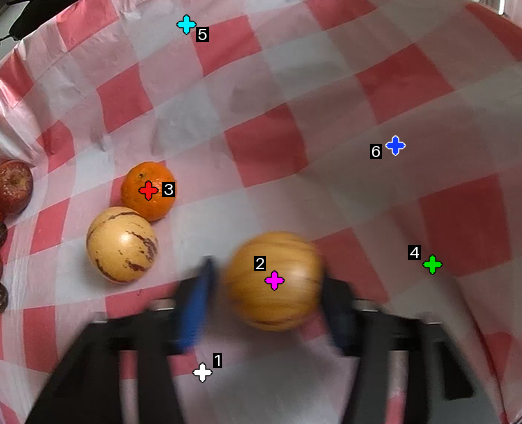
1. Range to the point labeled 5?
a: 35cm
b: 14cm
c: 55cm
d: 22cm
b: 14cm
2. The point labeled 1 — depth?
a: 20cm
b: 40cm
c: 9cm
c: 9cm
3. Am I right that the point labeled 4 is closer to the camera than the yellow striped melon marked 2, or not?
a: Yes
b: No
b: No
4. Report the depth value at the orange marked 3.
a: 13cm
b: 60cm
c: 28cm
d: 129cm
a: 13cm
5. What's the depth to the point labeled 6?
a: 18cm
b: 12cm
b: 12cm
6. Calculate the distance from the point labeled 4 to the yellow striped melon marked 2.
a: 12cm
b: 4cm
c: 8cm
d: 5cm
a: 12cm
